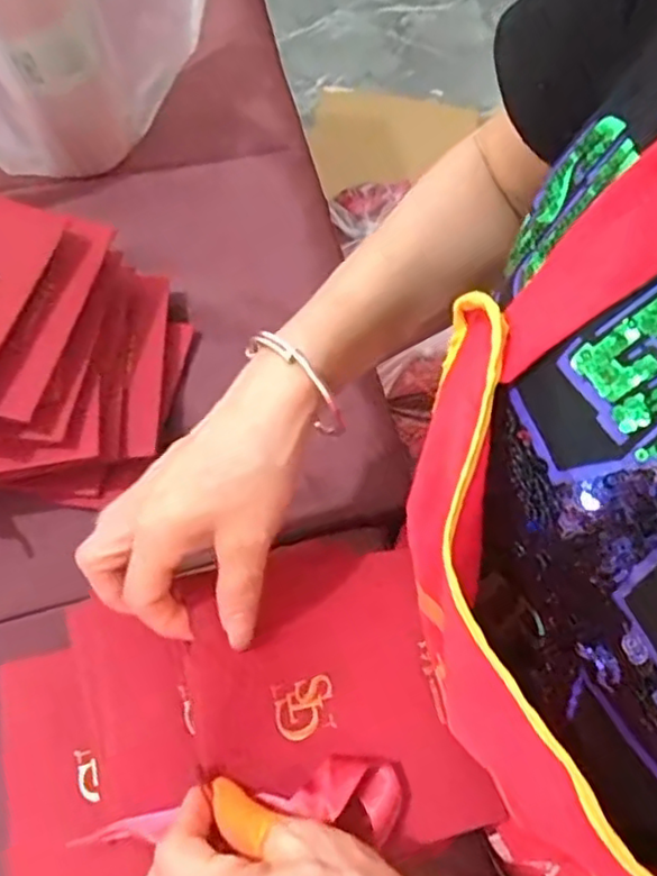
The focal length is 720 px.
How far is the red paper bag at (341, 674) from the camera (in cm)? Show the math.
Edge pixels: (203, 774), (487, 776)
Actual size ≈ 13.8 cm
Apparent size = √((487 - 203)² + (776 - 774)²) = 284 px
Depth = focal length × actual size / apparent size = 720 × 13.8 / 284 = 35.0 cm
